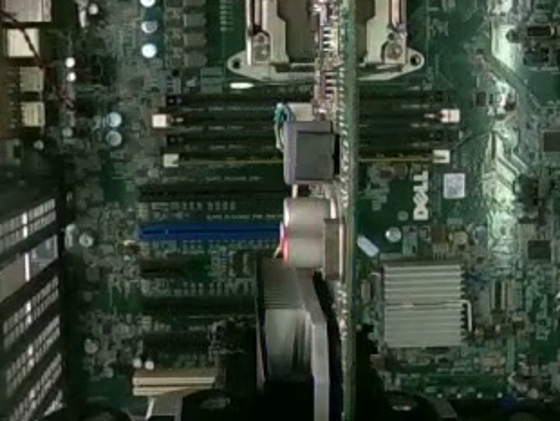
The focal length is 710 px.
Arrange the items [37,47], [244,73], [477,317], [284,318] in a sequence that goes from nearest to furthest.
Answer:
[284,318] → [37,47] → [244,73] → [477,317]

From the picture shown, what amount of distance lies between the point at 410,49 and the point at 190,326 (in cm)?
19.0

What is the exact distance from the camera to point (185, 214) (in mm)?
381

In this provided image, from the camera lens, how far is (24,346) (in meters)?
0.321

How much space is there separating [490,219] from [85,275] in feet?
0.721

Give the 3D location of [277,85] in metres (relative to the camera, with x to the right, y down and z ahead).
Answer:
(-0.002, -0.066, 0.371)

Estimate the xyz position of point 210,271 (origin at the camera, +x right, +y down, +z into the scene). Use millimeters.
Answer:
(-38, 33, 388)

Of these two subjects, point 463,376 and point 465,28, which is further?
point 463,376

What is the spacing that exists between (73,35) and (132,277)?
13.3 centimetres

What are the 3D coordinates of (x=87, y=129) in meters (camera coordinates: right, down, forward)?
(-0.103, -0.043, 0.373)

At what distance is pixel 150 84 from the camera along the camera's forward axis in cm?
37.1

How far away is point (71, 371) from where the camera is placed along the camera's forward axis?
15.52 inches

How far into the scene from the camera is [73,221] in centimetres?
38.2

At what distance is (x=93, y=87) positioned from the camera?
1.212 ft

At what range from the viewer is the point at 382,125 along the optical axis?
37.5cm

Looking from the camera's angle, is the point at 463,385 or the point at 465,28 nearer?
the point at 465,28

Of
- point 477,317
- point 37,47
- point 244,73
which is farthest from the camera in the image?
point 477,317

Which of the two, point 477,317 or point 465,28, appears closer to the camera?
point 465,28

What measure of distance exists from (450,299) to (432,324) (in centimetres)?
1.7

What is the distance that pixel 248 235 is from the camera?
0.380 meters

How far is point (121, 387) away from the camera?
0.396 metres

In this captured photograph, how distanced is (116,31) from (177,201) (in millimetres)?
96

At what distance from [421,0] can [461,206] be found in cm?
11.1
